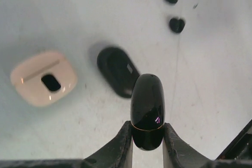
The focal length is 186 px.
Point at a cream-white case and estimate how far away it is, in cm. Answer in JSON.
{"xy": [43, 78], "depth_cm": 17.0}
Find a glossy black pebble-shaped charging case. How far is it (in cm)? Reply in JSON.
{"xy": [147, 107], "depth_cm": 11.8}
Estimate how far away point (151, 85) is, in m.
0.131
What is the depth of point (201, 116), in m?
0.313
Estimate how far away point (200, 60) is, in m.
0.308
